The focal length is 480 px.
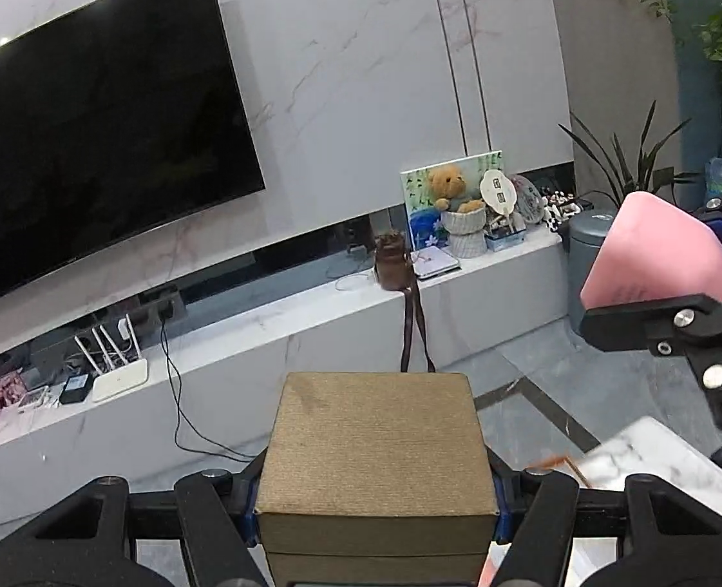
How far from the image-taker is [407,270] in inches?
55.13

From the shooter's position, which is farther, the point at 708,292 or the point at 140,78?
the point at 140,78

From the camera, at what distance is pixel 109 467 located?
4.174 ft

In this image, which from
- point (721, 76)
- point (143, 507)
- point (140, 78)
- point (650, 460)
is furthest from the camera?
point (721, 76)

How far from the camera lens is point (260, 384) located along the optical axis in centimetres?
134.3

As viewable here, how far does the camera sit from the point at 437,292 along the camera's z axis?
141.5 centimetres

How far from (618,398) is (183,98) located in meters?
1.444

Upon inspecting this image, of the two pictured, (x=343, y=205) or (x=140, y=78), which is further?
(x=343, y=205)

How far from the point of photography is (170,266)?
1.403 metres

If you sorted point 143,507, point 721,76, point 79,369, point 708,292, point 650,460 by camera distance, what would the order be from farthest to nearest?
point 721,76
point 79,369
point 650,460
point 708,292
point 143,507

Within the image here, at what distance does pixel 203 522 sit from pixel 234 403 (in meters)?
1.332

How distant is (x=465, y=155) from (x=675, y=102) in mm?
1172

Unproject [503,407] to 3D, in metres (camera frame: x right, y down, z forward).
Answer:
(0.401, 0.317, 1.282)

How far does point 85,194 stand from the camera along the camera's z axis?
1148 millimetres

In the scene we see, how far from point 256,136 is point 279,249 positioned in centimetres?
39.4

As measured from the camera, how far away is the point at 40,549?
0.056m

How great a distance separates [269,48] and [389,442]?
139.5cm

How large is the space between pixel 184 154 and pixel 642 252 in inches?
50.01

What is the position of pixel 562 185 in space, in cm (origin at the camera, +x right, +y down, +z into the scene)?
(77.8, -43.5, 172.4)

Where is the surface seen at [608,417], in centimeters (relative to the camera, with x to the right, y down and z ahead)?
(66.4, 32.2, 113.5)

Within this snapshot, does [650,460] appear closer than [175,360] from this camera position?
Yes

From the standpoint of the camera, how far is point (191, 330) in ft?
4.871

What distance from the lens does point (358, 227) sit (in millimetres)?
1630
